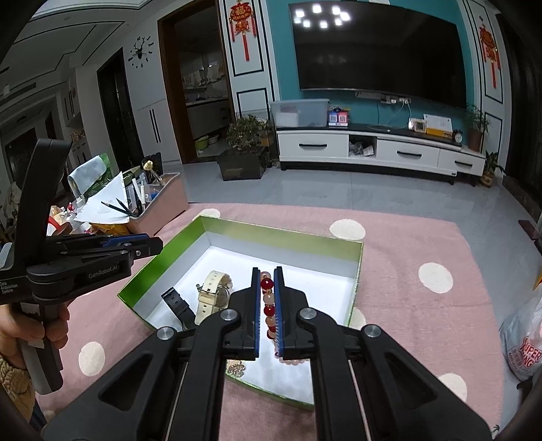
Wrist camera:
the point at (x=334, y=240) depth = 0.269 metres
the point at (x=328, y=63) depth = 1.390 metres
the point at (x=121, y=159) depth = 3.055 metres
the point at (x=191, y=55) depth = 2.993 metres
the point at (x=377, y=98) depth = 1.461 metres
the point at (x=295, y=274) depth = 0.317 metres
